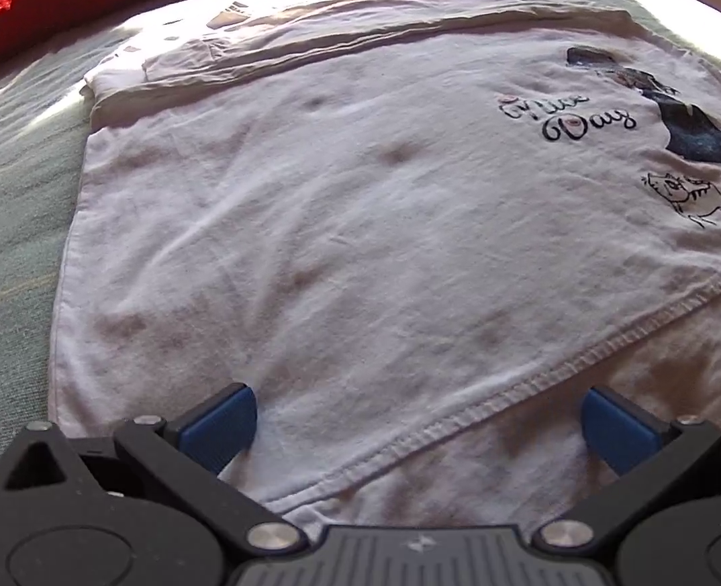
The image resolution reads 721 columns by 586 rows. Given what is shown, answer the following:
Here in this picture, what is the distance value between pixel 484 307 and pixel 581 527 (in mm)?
108

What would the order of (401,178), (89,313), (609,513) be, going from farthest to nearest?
(401,178)
(89,313)
(609,513)

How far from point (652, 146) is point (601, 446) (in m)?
0.180

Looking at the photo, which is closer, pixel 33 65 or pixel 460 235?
pixel 460 235

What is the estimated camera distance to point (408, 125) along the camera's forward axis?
0.243 metres

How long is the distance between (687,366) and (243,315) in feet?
0.511

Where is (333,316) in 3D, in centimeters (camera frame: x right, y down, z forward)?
(-0.9, 0.8, 16.7)

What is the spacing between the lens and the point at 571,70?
0.280 meters

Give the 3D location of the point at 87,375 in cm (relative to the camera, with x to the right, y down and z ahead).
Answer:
(-9.5, 2.9, 15.4)

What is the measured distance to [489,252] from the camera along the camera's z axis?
17.9 cm

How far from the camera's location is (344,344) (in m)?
0.160

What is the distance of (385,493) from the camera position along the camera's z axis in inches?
5.04

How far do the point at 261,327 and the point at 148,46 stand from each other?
1.208ft

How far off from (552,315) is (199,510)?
5.13 inches

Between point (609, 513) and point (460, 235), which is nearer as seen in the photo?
point (609, 513)

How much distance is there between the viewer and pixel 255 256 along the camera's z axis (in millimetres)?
190

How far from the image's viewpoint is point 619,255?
0.568 ft

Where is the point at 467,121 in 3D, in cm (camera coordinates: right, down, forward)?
(5.3, -8.6, 23.8)

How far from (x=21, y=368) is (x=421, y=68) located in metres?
0.267

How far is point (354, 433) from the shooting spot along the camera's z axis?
0.140 m

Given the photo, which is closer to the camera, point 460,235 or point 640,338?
point 640,338

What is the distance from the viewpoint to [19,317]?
7.09 inches

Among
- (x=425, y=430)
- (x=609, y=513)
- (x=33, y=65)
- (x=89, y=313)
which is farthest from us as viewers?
(x=33, y=65)
